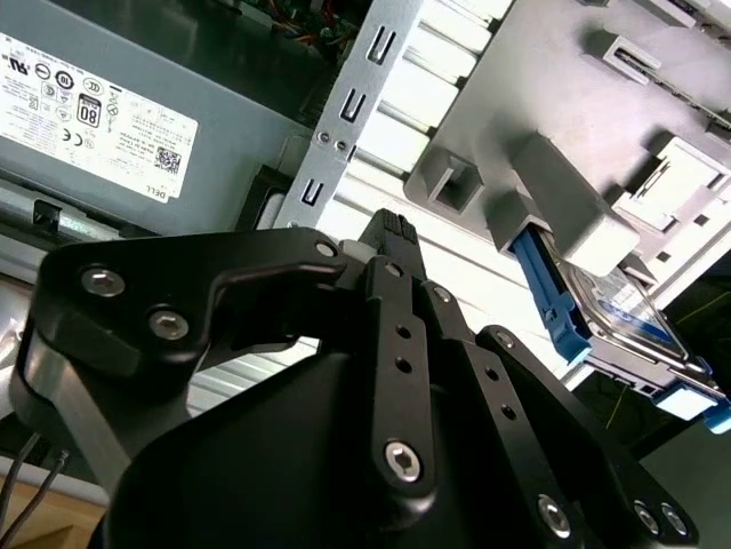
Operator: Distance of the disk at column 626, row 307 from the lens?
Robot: I'd say 0.288m.
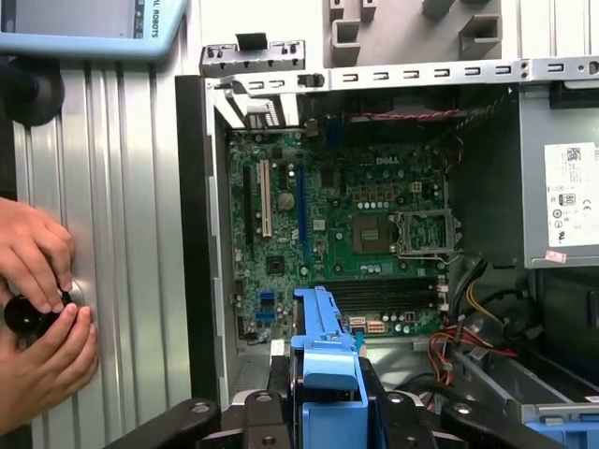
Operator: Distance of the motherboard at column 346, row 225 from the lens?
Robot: I'd say 0.424m.
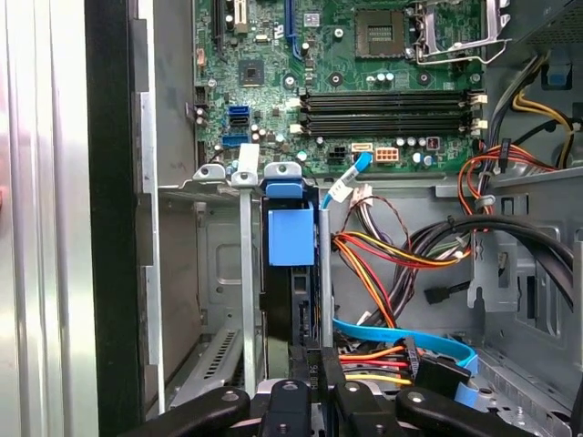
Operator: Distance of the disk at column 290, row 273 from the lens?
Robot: I'd say 0.173m.
